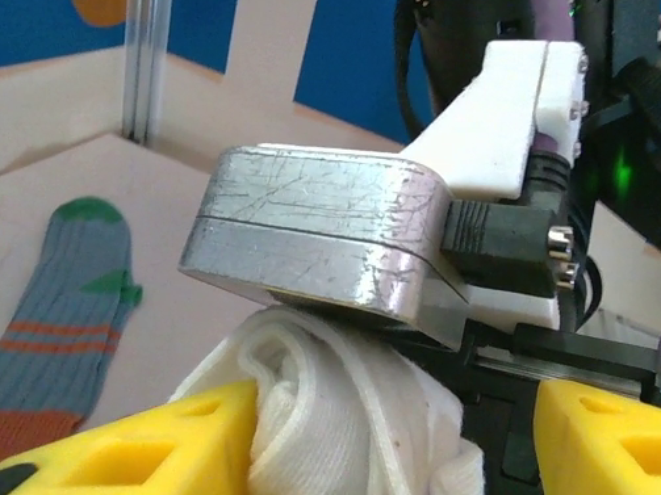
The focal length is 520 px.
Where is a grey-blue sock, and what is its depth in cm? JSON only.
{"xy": [54, 327], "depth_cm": 44.3}
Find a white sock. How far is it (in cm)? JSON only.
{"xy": [346, 420], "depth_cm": 7.7}
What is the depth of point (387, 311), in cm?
6.8
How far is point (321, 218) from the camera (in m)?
0.075
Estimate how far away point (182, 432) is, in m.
0.072
